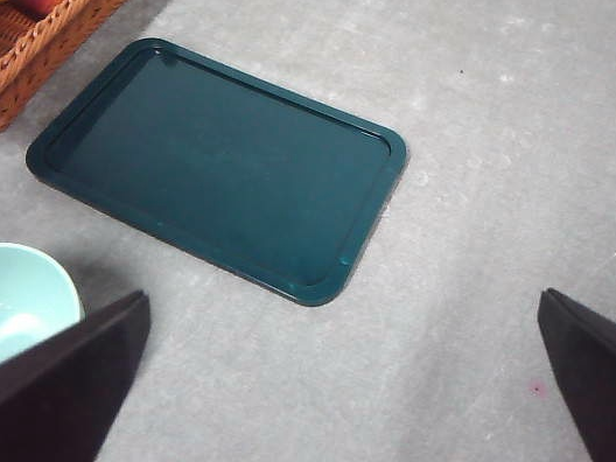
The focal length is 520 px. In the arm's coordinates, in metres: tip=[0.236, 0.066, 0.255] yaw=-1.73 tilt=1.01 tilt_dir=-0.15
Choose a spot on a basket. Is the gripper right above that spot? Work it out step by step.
Basket: pixel (30, 48)
Going straight down, the gripper lands: below the image
Error right in the image ≈ -0.236 m
Error up in the image ≈ 0.266 m
Image right, in the arm's axes = (cos(yaw), sin(yaw)) = (cos(-1.73), sin(-1.73)) = (-0.159, -0.987)
Image up, in the arm's axes = (-sin(yaw), cos(yaw)) = (0.987, -0.159)
Move = error right × image right + error up × image up = -0.236 × (-0.159, -0.987) + 0.266 × (0.987, -0.159) = (0.300, 0.191) m
Target = tip + move = (0.236, 0.066) + (0.300, 0.191) = (0.536, 0.257) m
Distance to move = √(0.300² + 0.191²) = 0.356 m
Lined up (within 0.02 m)? 0.356 ≥ 0.02, so no
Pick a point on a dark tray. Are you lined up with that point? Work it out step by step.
Dark tray: pixel (218, 163)
Going straight down, the gripper lands: below the image
Error right in the image ≈ -0.101 m
Error up in the image ≈ 0.210 m
Image right, in the arm's axes = (cos(yaw), sin(yaw)) = (cos(-1.73), sin(-1.73)) = (-0.159, -0.987)
Image up, in the arm's axes = (-sin(yaw), cos(yaw)) = (0.987, -0.159)
Move = error right × image right + error up × image up = -0.101 × (-0.159, -0.987) + 0.210 × (0.987, -0.159) = (0.223, 0.066) m
Target = tip + move = (0.236, 0.066) + (0.223, 0.066) = (0.459, 0.132) m
Distance to move = √(0.223² + 0.066²) = 0.233 m
Lined up (within 0.02 m)? 0.233 ≥ 0.02, so no
